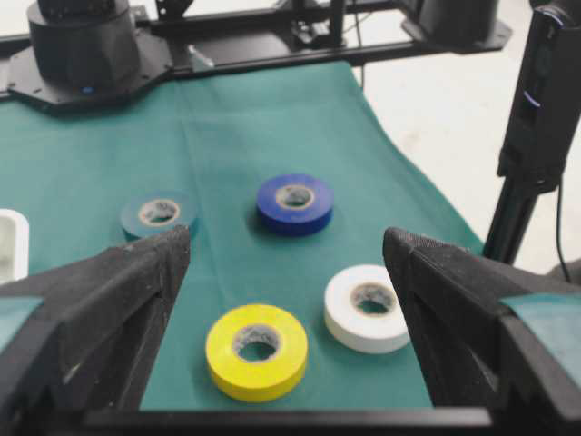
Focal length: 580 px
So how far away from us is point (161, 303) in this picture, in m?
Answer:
I'd estimate 0.143 meters.
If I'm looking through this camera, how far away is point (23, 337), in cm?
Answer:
Close to 8.9 centimeters.
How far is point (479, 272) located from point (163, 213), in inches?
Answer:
It comes to 18.2 inches.
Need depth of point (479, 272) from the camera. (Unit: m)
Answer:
Its depth is about 0.116 meters.
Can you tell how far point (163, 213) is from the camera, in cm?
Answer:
Point (163, 213) sits about 55.1 centimeters away.
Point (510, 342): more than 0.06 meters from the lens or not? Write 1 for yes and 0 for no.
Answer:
1
